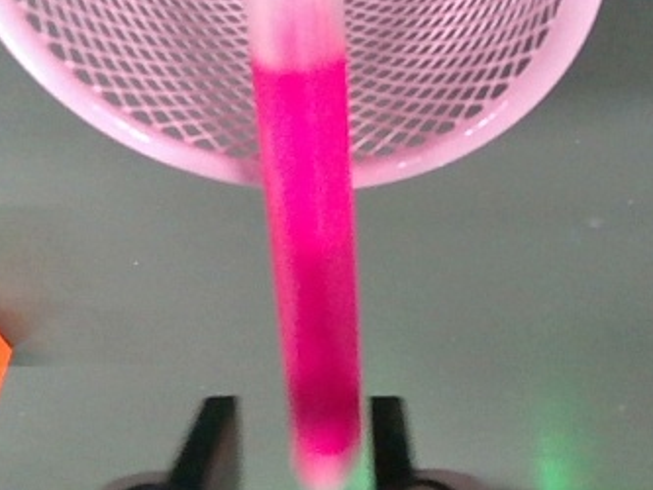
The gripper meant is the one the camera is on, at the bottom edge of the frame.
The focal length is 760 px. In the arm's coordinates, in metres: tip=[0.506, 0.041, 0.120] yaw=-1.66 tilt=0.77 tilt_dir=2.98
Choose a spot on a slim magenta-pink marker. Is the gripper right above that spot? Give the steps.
Slim magenta-pink marker: pixel (308, 224)
Going straight down, the gripper lands at: (339, 79)
Gap right in the picture ≈ 0.005 m (measured in the arm's xy plane; from this camera angle, the point appears left of the landing spot)
Gap up in the picture ≈ 0.076 m (measured in the arm's xy plane; from this camera angle, the point appears below the landing spot)
Picture right, in the arm's axes = (cos(yaw), sin(yaw)) = (cos(-1.66), sin(-1.66)) = (-0.089, -0.996)
Picture up, in the arm's axes = (-sin(yaw), cos(yaw)) = (0.996, -0.089)
Move = gap right · picture right + gap up · picture up = 0.005 · (-0.089, -0.996) + 0.076 · (0.996, -0.089) = (0.075, -0.012) m
New position = tip + move = (0.506, 0.041) + (0.075, -0.012) = (0.581, 0.029) m
Length of the move = √(0.075² + (-0.012)²) = 0.076 m
Lined up (within 0.02 m)? 0.076 ≥ 0.02, so no
